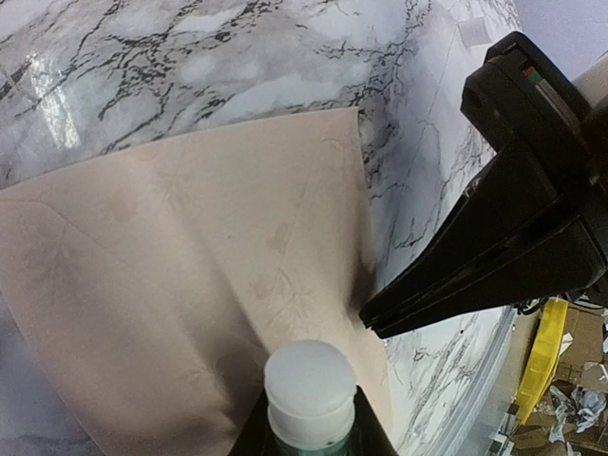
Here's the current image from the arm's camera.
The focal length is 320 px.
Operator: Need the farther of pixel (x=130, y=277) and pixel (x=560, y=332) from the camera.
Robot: Looks like pixel (x=560, y=332).
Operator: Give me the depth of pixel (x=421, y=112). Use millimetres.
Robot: Roughly 141 millimetres.
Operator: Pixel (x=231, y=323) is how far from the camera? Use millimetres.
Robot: The camera is 83 millimetres from pixel (x=231, y=323).
